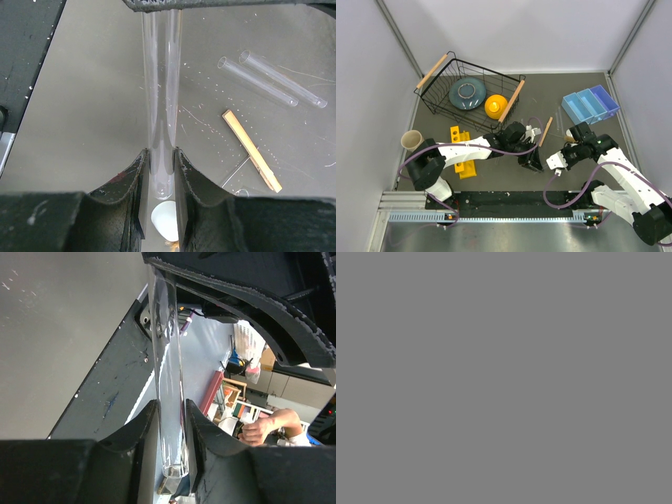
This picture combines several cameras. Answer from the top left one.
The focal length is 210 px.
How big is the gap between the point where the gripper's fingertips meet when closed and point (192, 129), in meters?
0.128

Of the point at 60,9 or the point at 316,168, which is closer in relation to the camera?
the point at 60,9

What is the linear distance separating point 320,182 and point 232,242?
0.473 meters

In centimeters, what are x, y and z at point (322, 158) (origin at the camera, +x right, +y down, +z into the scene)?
(28.8, 5.7, 37.9)

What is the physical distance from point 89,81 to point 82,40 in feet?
0.131

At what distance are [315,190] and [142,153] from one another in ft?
1.389

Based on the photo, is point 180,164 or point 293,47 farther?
point 293,47

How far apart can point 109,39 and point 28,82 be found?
0.089 meters

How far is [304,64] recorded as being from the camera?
11.88 inches

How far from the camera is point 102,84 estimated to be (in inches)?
8.62

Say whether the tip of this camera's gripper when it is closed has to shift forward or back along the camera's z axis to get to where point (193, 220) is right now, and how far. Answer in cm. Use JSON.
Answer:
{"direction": "back", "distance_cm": 9.7}

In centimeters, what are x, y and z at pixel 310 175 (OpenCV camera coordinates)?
(26.9, 8.9, 38.2)

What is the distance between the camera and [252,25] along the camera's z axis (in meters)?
0.257

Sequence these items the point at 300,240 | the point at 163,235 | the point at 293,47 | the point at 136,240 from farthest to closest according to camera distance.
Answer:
1. the point at 293,47
2. the point at 163,235
3. the point at 136,240
4. the point at 300,240

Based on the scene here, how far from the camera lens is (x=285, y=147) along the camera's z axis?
1.109ft

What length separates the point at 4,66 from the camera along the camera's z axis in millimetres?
185

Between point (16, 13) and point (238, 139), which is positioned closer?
point (16, 13)

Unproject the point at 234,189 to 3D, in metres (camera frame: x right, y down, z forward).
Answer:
(0.106, 0.098, 0.326)

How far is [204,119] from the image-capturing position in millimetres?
273

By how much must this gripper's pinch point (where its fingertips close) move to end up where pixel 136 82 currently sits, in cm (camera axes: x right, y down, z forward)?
(-3.2, -7.1, 8.1)

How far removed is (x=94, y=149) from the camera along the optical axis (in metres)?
0.236

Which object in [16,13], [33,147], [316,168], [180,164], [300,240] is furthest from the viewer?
[316,168]

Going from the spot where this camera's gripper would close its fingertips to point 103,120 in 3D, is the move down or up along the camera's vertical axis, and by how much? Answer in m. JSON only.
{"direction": "up", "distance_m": 0.029}

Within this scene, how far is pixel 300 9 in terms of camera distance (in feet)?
0.895

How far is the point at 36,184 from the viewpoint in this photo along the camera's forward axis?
22.5 centimetres

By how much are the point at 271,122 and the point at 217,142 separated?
0.095 meters

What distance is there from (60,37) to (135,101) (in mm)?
96
